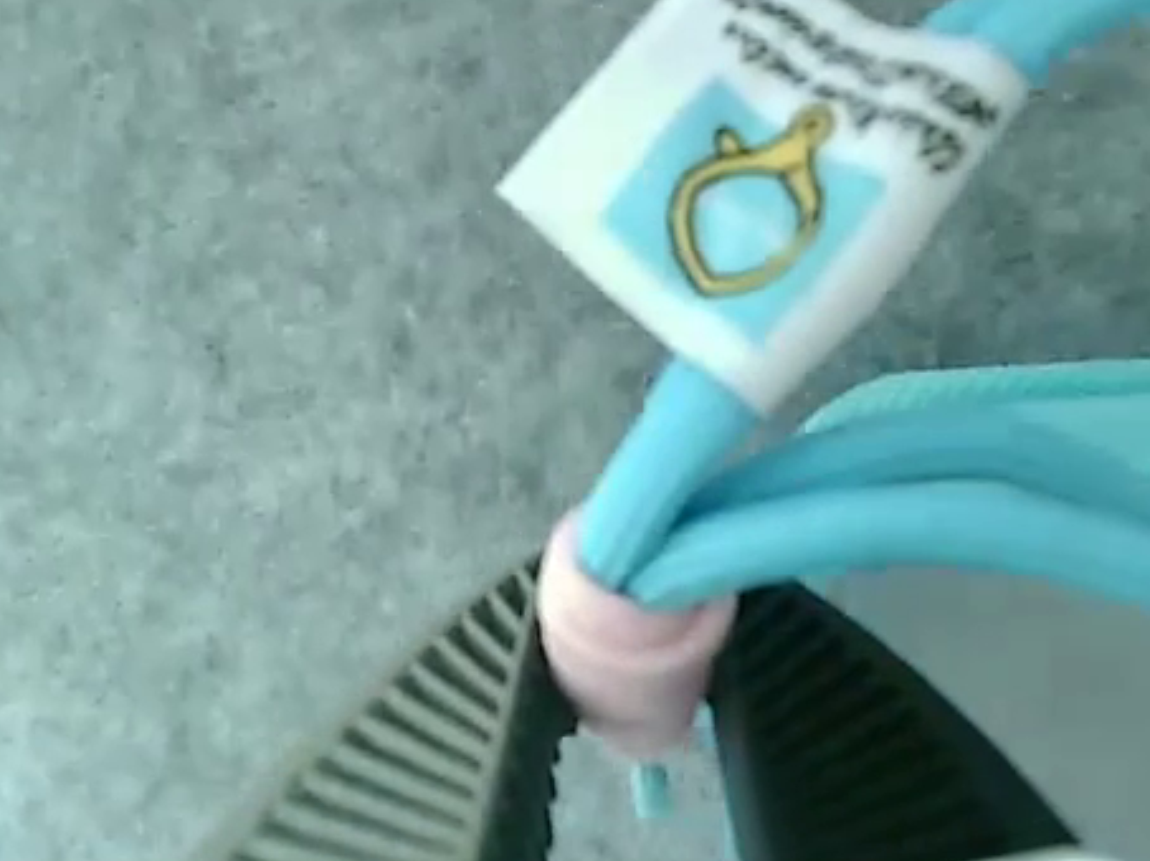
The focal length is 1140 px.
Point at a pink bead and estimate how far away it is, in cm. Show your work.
Position in the image: (631, 667)
Opposite edges: (540, 600), (705, 688)
Apparent span = sqrt((705 - 540)^2 + (688 - 600)^2) = 187 px
Actual span: about 1.8 cm
Depth = focal length * actual span / apparent span = 1140 * 1.8 / 187 = 11.0 cm
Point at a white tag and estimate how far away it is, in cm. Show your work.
Position in the image: (756, 165)
Opposite edges: (629, 309), (878, 25)
Apparent span = sqrt((878 - 629)^2 + (309 - 25)^2) = 378 px
Actual span: about 2.6 cm
Depth = focal length * actual span / apparent span = 1140 * 2.6 / 378 = 7.8 cm
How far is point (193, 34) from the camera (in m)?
0.17
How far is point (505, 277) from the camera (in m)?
0.17
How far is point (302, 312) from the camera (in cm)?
16.9
